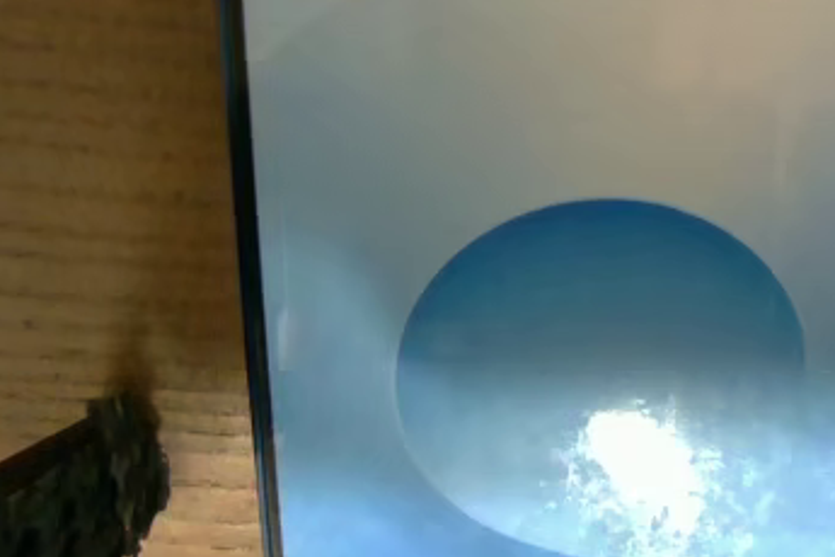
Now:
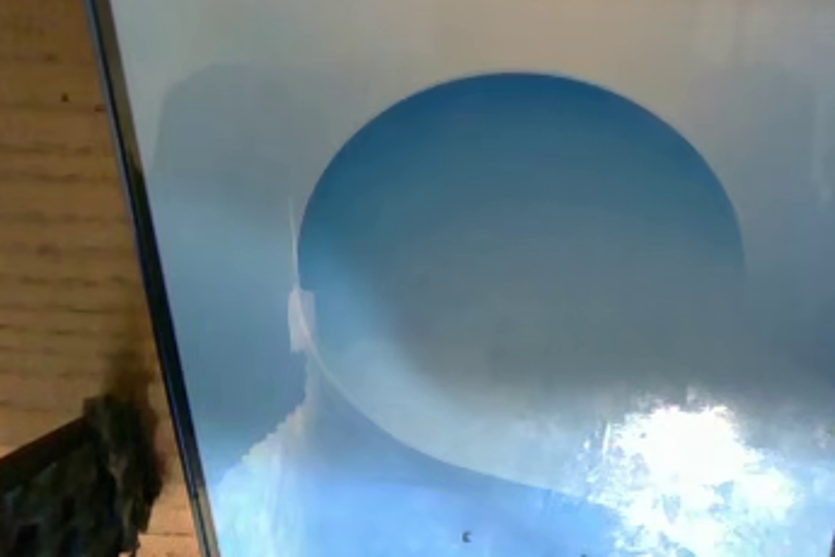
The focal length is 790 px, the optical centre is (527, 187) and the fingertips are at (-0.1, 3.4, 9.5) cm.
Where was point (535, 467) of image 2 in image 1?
[598, 546]
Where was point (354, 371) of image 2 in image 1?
[435, 451]
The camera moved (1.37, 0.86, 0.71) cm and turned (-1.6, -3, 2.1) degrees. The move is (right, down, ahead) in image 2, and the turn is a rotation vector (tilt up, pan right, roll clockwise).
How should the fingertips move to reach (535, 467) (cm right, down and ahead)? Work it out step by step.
Same point in image 1: (598, 546)
Lens distortion: small
Corrected for the turn = (598, 546) rotated by (1.6, 3, -2.1) degrees = (651, 518)
Shift in x = 651 - 535 = 116 px
Pixels from centre = 651 - 527 = 124 px
Depth = (focal length * move right - pixels from centre * move ahead) / shift = (790 * 1.37 - 124 * 0.71) / 116 = (1082.3 - 88.04) / 116 = 994.26 / 116 = 8.6 cm
Right of the camera = (x - centre x) * depth / focal length = (535 - 527) * 8.6 / 790 = 0.1 cm
Down from the camera = (y - centre y) * depth / focal length = (467 - 187) * 8.6 / 790 = 3.0 cm
From the fingertips = (right, down, depth) - fingertips = (0.1, 3.0, 8.6) - (-0.1, 3.4, 9.5) = (0.2, -0.4, -0.9) cm
Between the fingers? yes
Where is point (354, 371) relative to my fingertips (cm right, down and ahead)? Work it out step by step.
Same point in image 1: (435, 451)
Lens distortion: small
Corrected for the turn = (435, 451) rotated by (1.6, 3, -2.1) degrees = (487, 428)
Shift in x = 487 - 354 = 133 px
Pixels from centre = 487 - 527 = -40 px
Depth = (focal length * move right - pixels from centre * move ahead) / shift = (790 * 1.37 - (-40) * 0.71) / 133 = (1082.3 - (-28.4)) / 133 = 1110.7 / 133 = 8.4 cm
Right of the camera = (x - centre x) * depth / focal length = (354 - 527) * 8.4 / 790 = -1.8 cm
Down from the camera = (y - centre y) * depth / focal length = (371 - 187) * 8.4 / 790 = 2.0 cm
From the fingertips = (right, down, depth) - fingertips = (-1.8, 2.0, 8.4) - (-0.1, 3.4, 9.5) = (-1.7, -1.4, -1.1) cm
Between the fingers? maybe
